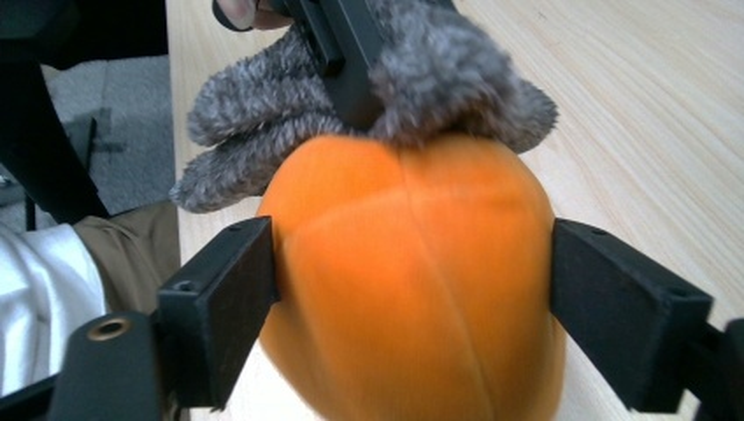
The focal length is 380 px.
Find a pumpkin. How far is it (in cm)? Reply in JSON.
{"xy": [411, 334], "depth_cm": 7.7}
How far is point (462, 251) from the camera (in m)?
0.086
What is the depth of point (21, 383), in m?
0.237
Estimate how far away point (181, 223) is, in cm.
24.8
